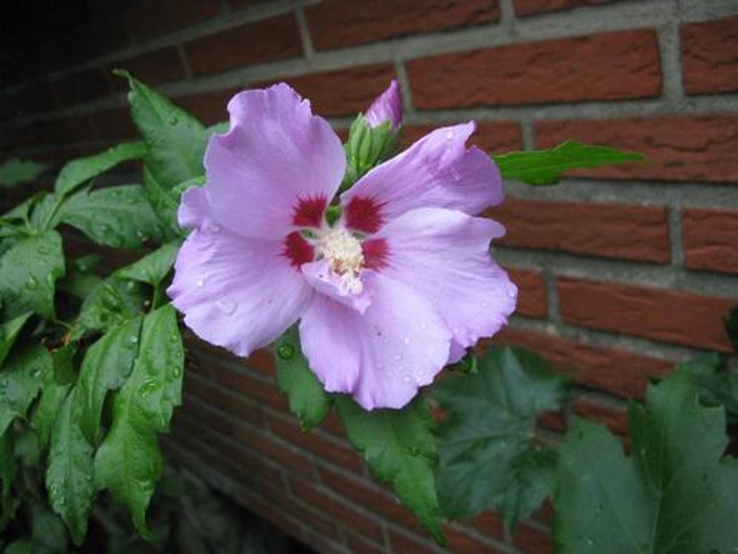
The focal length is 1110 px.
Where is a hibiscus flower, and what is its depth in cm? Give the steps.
Pixel: (346, 265)
Opposite edges: (183, 197), (512, 307)
Size in pixels = √((512 − 183)² + (307 − 197)²) = 347 px
True size ≈ 10.1 cm
Distance from the camera = focal length × true size ÷ size in pixels = 1110 × 10.1 ÷ 347 = 32.3 cm
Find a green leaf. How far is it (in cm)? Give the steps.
Pixel: (143, 418)
Opposite edges: (137, 528), (169, 305)
Size in pixels = √((169 − 137)² + (528 − 305)²) = 225 px
True size ≈ 7.2 cm
Distance from the camera = focal length × true size ÷ size in pixels = 1110 × 7.2 ÷ 225 = 35.5 cm
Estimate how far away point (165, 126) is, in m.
0.40
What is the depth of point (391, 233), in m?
0.34
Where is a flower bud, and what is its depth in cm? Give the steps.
Pixel: (386, 107)
Opposite edges: (375, 126), (399, 85)
Size in pixels = √((399 − 375)² + (126 − 85)²) = 48 px
True size ≈ 1.4 cm
Distance from the camera = focal length × true size ÷ size in pixels = 1110 × 1.4 ÷ 48 = 32.4 cm
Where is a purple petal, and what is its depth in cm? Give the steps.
Pixel: (426, 181)
Opposite edges: (344, 206), (492, 162)
Size in pixels = √((492 − 344)² + (206 − 162)²) = 154 px
True size ≈ 4.5 cm
Distance from the camera = focal length × true size ÷ size in pixels = 1110 × 4.5 ÷ 154 = 32.4 cm
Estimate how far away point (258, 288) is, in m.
0.33
